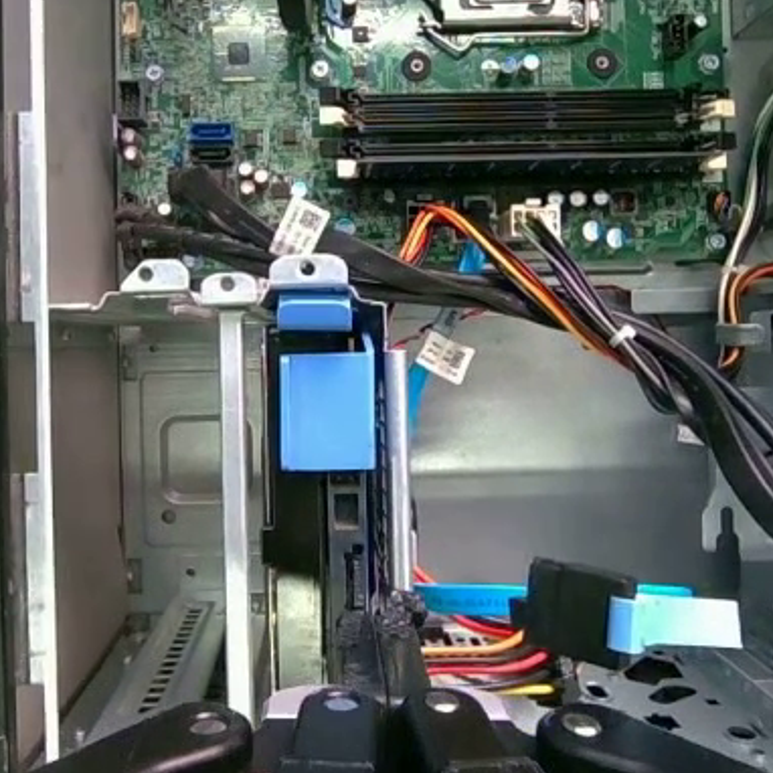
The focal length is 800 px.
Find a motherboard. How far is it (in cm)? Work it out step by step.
Location: (490, 21)
Endpoints: (116, 52), (723, 52)
Size in pixels = 723 - 116 = 607 px
Actual size ≈ 24.6 cm
Distance = focal length · actual size / size in pixels = 800 · 24.6 / 607 = 32.4 cm
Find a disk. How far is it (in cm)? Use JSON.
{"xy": [326, 405], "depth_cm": 17.9}
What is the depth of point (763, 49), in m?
0.33
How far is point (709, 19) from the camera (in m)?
0.32
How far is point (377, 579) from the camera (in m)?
0.19
